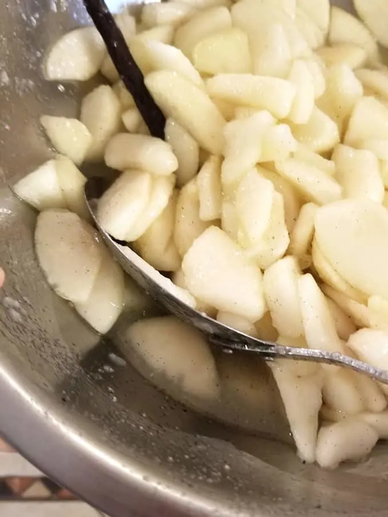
Where along the depth axis is the sliced pear @ (x=300, y=411), counting from the camera?
Options: 17.4 inches | 35.6 inches
-> 17.4 inches
